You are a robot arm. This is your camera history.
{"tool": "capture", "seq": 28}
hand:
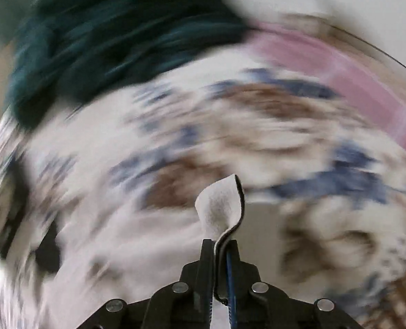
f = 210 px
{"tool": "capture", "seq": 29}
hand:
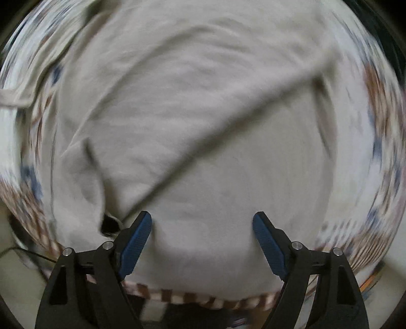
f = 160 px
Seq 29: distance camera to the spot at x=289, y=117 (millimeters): 121
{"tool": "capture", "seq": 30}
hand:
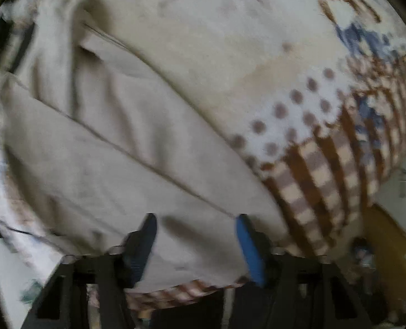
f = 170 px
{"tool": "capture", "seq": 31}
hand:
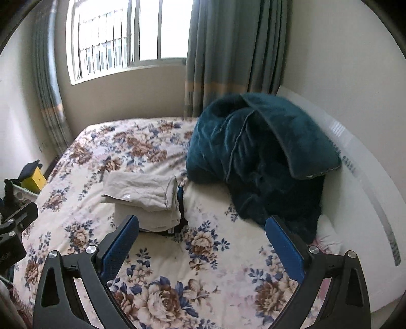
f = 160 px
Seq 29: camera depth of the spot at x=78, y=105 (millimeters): 129
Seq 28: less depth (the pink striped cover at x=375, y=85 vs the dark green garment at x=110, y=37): pink striped cover
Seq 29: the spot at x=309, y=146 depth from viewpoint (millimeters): 121
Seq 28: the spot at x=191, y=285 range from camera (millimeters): 72
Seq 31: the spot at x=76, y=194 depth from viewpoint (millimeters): 444
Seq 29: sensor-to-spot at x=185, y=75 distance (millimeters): 119
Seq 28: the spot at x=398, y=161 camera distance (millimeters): 188
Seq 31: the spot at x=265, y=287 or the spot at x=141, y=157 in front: spot at x=265, y=287
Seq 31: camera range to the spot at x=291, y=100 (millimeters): 719
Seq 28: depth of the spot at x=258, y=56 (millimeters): 347
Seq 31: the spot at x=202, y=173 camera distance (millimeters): 499
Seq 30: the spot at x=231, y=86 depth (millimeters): 119
